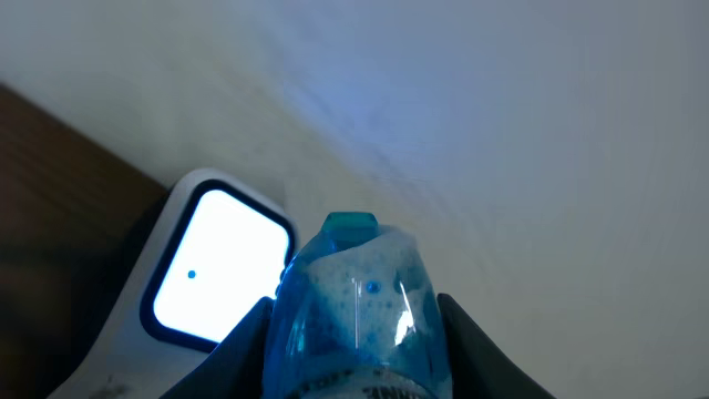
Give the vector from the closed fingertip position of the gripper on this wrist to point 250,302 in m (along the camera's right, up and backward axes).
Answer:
(-0.054, -0.021, -0.098)

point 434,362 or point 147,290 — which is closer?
point 434,362

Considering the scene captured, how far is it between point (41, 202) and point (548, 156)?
321 millimetres

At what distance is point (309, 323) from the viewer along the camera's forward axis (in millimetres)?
75

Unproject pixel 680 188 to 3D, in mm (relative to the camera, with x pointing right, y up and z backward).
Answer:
(255, 7, -275)

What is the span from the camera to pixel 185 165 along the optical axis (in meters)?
0.24

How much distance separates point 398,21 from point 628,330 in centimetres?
44.9

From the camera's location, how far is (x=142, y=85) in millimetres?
209

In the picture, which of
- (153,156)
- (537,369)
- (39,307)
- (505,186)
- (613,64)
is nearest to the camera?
(39,307)

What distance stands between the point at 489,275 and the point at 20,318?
0.33 m

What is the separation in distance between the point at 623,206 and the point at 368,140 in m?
0.22

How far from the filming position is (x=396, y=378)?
2.65 inches

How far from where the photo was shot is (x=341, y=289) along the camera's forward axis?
0.252 feet

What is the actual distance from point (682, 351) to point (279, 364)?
0.60 m

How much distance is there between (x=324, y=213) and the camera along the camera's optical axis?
0.913ft

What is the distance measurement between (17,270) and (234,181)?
0.381 ft

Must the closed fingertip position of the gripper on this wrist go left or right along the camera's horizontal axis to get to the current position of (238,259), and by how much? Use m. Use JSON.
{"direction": "left", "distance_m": 0.061}

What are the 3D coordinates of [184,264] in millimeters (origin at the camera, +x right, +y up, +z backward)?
(-81, -32, -174)

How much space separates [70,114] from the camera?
0.22m

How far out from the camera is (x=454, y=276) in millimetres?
336

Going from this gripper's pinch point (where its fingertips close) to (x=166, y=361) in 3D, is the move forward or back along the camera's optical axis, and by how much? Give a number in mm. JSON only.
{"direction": "forward", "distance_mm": 59}

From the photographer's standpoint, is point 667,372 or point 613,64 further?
point 667,372

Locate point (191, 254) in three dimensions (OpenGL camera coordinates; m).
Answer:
(-0.080, -0.028, -0.179)

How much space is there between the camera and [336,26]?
0.19 meters

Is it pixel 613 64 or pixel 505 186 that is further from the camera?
pixel 505 186

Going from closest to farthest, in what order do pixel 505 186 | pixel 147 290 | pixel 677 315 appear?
pixel 147 290
pixel 505 186
pixel 677 315

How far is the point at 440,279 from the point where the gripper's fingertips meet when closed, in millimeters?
261
